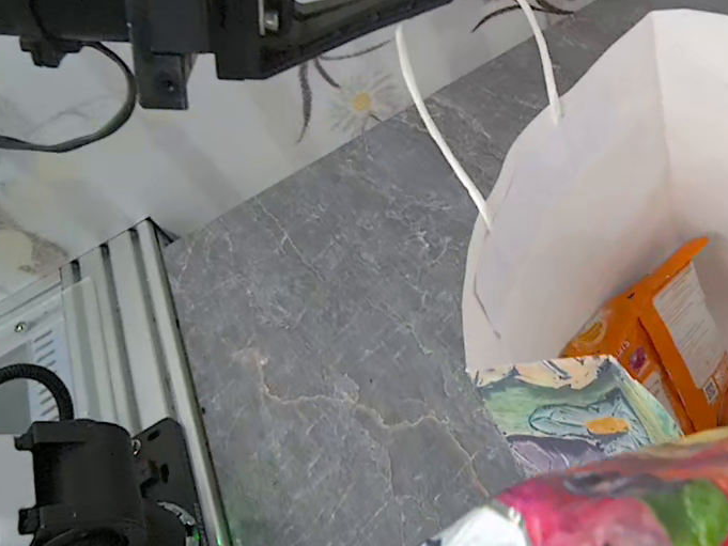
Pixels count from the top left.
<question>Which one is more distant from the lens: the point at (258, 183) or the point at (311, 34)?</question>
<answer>the point at (258, 183)</answer>
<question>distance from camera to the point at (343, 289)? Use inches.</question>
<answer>26.3 inches</answer>
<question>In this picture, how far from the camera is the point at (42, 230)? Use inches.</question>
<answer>30.1 inches</answer>
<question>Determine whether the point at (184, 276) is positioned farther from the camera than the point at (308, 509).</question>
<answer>yes</answer>
